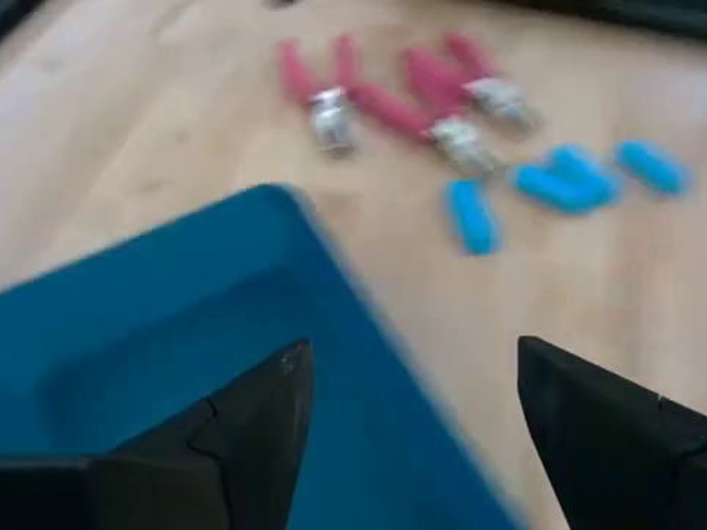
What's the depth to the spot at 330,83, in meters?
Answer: Somewhere near 0.418m.
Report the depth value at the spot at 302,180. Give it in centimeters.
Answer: About 35.9cm from the camera.
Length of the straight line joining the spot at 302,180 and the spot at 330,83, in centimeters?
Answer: 11.3cm
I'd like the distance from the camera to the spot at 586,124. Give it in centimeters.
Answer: Around 40.0cm.
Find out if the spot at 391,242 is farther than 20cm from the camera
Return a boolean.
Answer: True
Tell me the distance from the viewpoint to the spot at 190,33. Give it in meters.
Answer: 0.448m.
